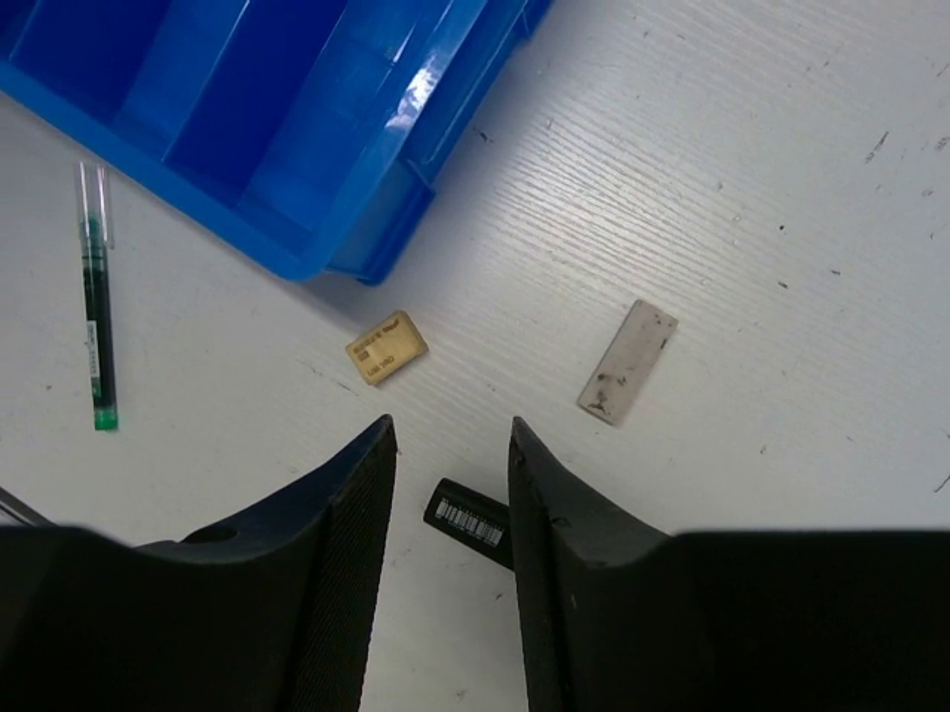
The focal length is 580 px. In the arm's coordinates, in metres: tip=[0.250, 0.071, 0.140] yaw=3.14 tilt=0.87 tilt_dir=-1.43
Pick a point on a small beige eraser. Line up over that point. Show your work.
Small beige eraser: at (380, 352)
Going straight down, the gripper lands at: (506, 392)
Offset right in the image ≈ -0.059 m
Offset up in the image ≈ 0.019 m
Image right, in the arm's axes = (cos(yaw), sin(yaw)) = (cos(3.14), sin(3.14)) = (-1.000, 0.002)
Image up, in the arm's axes = (-sin(yaw), cos(yaw)) = (-0.002, -1.000)
Move = offset right · image right + offset up · image up = -0.059 · (-1.000, 0.002) + 0.019 · (-0.002, -1.000) = (0.059, -0.019) m
New position = tip + move = (0.250, 0.071) + (0.059, -0.019) = (0.309, 0.052) m
Length of the move = √(0.059² + (-0.019)²) = 0.062 m
Already lined up (within 0.02 m)? 0.062 ≥ 0.02, so no
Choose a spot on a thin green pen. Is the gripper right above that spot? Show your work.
Thin green pen: at (91, 177)
Going straight down, the gripper lands at: (506, 392)
Offset right in the image ≈ -0.222 m
Offset up in the image ≈ 0.111 m
Image right, in the arm's axes = (cos(yaw), sin(yaw)) = (cos(3.14), sin(3.14)) = (-1.000, 0.002)
Image up, in the arm's axes = (-sin(yaw), cos(yaw)) = (-0.002, -1.000)
Move = offset right · image right + offset up · image up = -0.222 · (-1.000, 0.002) + 0.111 · (-0.002, -1.000) = (0.222, -0.111) m
New position = tip + move = (0.250, 0.071) + (0.222, -0.111) = (0.472, -0.040) m
Length of the move = √(0.222² + (-0.111)²) = 0.248 m
Lined up (within 0.02 m)? 0.248 ≥ 0.02, so no
